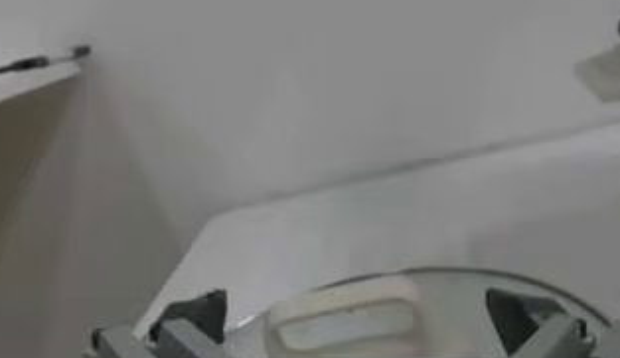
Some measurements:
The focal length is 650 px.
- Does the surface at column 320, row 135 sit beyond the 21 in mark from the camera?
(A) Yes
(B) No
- A
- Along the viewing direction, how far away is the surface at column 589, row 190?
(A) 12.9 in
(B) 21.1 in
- B
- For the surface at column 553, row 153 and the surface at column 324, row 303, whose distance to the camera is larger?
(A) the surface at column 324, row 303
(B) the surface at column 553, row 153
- B
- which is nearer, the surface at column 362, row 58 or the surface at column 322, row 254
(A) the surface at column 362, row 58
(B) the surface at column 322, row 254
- B
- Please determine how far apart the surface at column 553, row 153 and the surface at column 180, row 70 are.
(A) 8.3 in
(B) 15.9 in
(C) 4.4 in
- B
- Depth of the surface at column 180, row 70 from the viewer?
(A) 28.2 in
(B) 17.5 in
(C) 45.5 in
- A
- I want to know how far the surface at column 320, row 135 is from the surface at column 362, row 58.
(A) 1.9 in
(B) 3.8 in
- B
